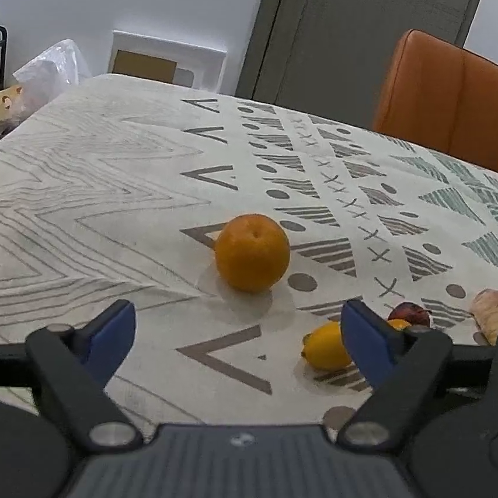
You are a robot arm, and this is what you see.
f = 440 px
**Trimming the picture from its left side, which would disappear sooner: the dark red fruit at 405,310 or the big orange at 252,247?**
the big orange

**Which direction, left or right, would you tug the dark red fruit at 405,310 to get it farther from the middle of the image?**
right

